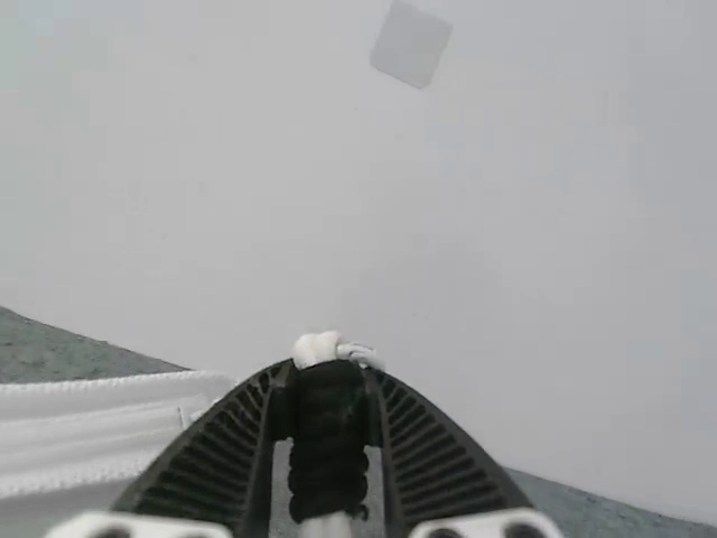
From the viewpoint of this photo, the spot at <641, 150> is 0.400 meters away.
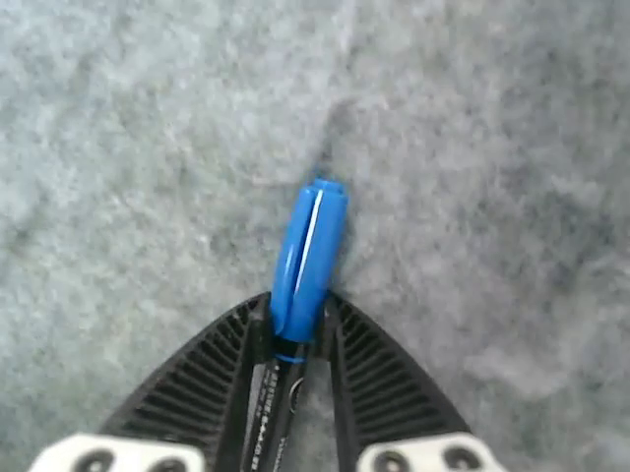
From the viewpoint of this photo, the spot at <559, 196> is 0.113 meters away.
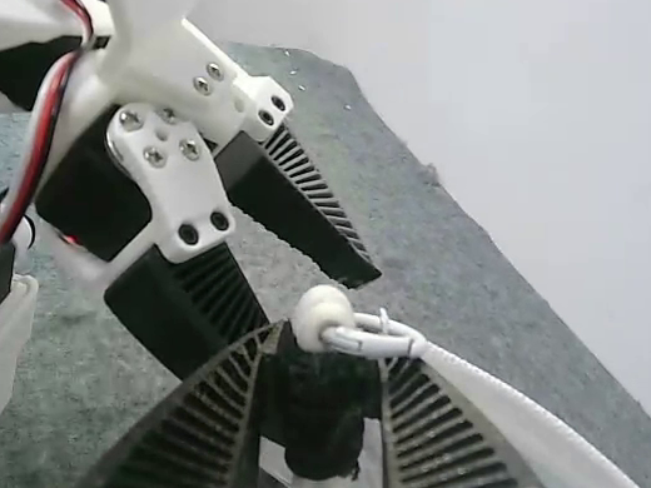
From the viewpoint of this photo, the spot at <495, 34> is 0.562 meters away.
